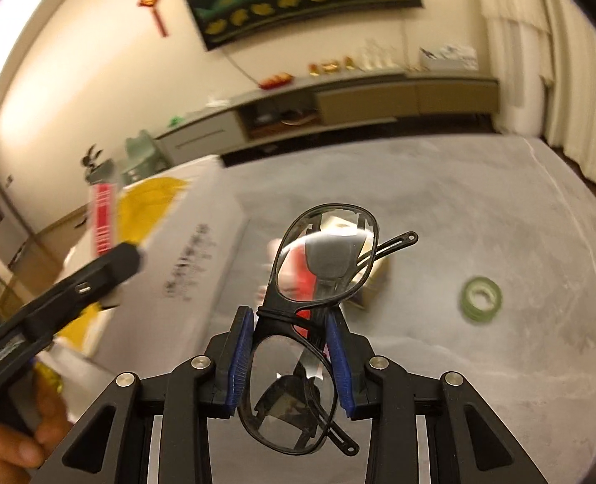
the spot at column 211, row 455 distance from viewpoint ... 6.6 in
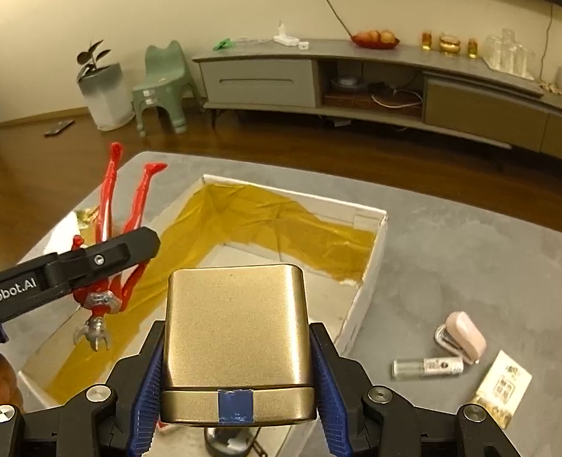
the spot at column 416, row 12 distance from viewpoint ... 50.1 in
